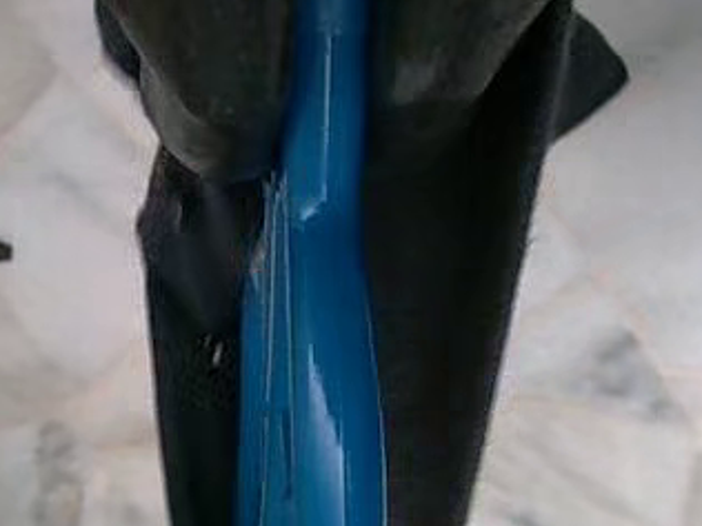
How far back from the lens is the spot at (301, 69)?
(A) 10.5 centimeters
(B) 4.8 centimeters
(C) 7.1 centimeters
C
quick check: the spot at (18, 16) or the spot at (63, 427) closer to cam?
(A) the spot at (63, 427)
(B) the spot at (18, 16)
B
depth of the spot at (238, 473)
(A) 7.1 centimeters
(B) 13.1 centimeters
B
distance camera the spot at (341, 174)
(A) 15.2 centimeters
(B) 7.4 centimeters
B
For the log: distance between the spot at (238, 473) and the spot at (367, 160)?
(A) 4.3 centimeters
(B) 6.8 centimeters
B
